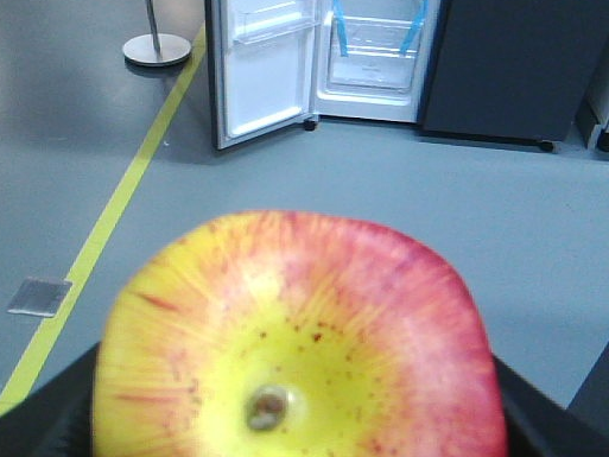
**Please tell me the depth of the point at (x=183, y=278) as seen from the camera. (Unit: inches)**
3.6 in

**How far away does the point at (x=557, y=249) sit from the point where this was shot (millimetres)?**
1668 mm

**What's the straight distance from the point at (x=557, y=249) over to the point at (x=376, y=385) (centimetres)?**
173.1 cm

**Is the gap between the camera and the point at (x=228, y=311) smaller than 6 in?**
Yes

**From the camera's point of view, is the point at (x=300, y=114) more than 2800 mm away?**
No

